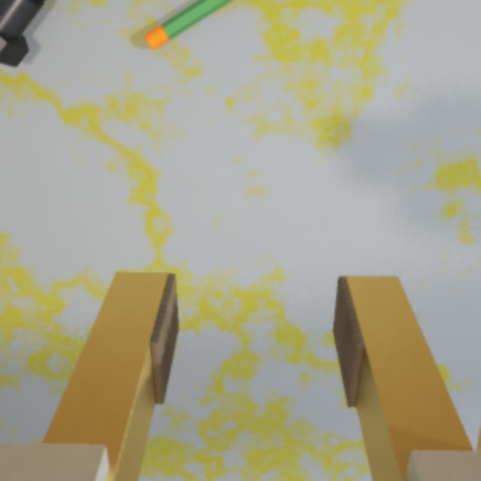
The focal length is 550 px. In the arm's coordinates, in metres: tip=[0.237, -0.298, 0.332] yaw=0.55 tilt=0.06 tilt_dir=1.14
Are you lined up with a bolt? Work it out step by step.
Bolt: at (9, 19)
Where the gripper would land: (236, 102)
Error right in the image ≈ -0.128 m
Error up in the image ≈ 0.051 m
Image right, in the arm's axes = (cos(yaw), sin(yaw)) = (cos(0.55), sin(0.55)) = (0.853, 0.523)
Image up, in the arm's axes = (-sin(yaw), cos(yaw)) = (-0.523, 0.853)
Move = error right × image right + error up × image up = -0.128 × (0.853, 0.523) + 0.051 × (-0.523, 0.853) = (-0.136, -0.023) m
Goal = tip + move = (0.237, -0.298) + (-0.136, -0.023) = (0.101, -0.321) m
Distance to move = √((-0.136)² + (-0.023)²) = 0.138 m
Lined up (within 0.02 m)? 0.138 ≥ 0.02, so no
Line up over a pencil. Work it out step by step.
Pencil: at (202, 9)
Where the gripper would land: (236, 102)
Error right in the image ≈ -0.021 m
Error up in the image ≈ 0.056 m
Image right, in the arm's axes = (cos(yaw), sin(yaw)) = (cos(0.55), sin(0.55)) = (0.853, 0.523)
Image up, in the arm's axes = (-sin(yaw), cos(yaw)) = (-0.523, 0.853)
Move = error right × image right + error up × image up = -0.021 × (0.853, 0.523) + 0.056 × (-0.523, 0.853) = (-0.047, 0.037) m
Goal = tip + move = (0.237, -0.298) + (-0.047, 0.037) = (0.190, -0.261) m
Distance to move = √((-0.047)² + 0.037²) = 0.060 m
Already lined up (within 0.02 m)? 0.060 ≥ 0.02, so no
